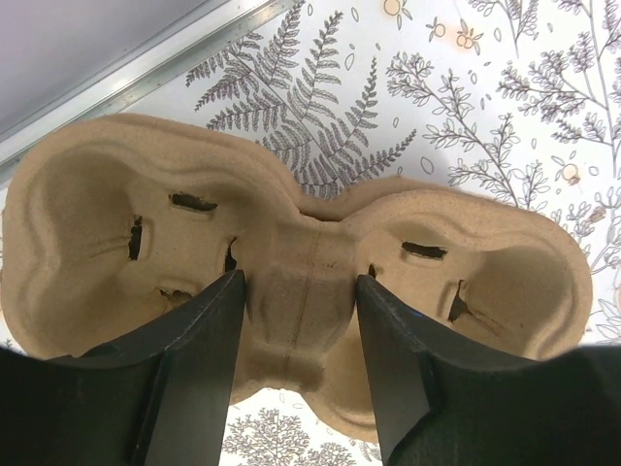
**Question:** What's the distance between pixel (x=120, y=259) and pixel (x=168, y=149) in inches? Return JSON.
**Answer:** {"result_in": 2.7}

**Question:** pixel (x=46, y=191) further from lens than pixel (x=359, y=79)
Return JSON.
**Answer:** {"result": false}

**Question:** Tell me how far into the scene pixel (x=377, y=306) sits, measured from the camera. In inches, please. Return JSON.
**Answer:** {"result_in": 4.3}

**Question:** For this image, determine the depth of pixel (x=168, y=149). In inches, please. Return JSON.
**Answer:** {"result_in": 4.8}

**Question:** Measure the straight-line distance from pixel (x=97, y=341) to pixel (x=359, y=79). In inches, please. Return JSON.
**Answer:** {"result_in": 6.9}

